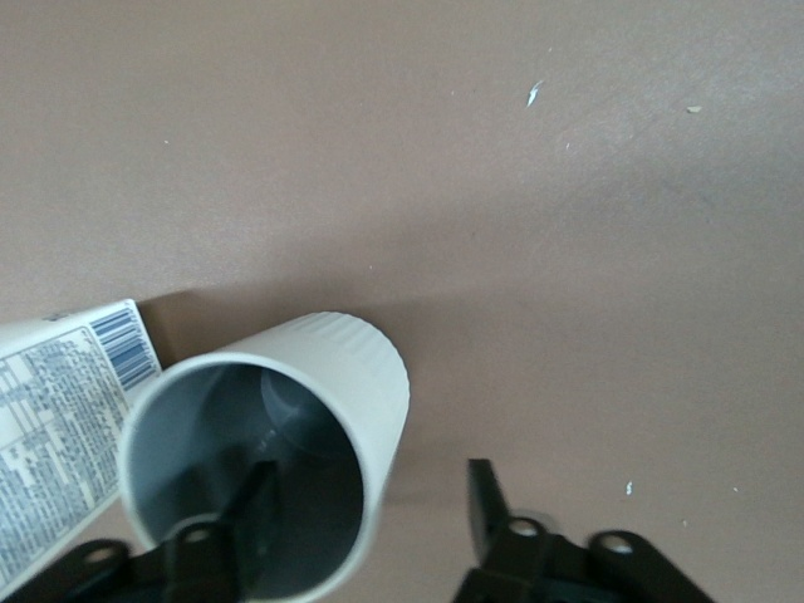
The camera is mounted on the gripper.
Q: How far do I need to slide sideways to line up with the cup at (260, 415)?
A: Just about 0.05m to the left.
Q: What advance is still needed to bring the fingertips level with the cup at (260, 415)?
A: Around 0.06m forward.
